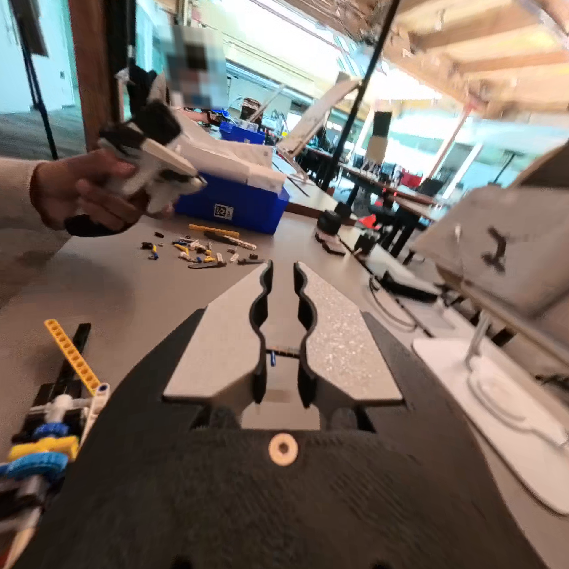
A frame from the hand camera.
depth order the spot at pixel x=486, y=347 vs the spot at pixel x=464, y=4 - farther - The spot at pixel x=464, y=4.
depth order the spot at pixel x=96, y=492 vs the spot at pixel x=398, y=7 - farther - The spot at pixel x=398, y=7.
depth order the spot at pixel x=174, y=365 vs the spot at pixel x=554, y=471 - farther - The spot at pixel x=554, y=471.
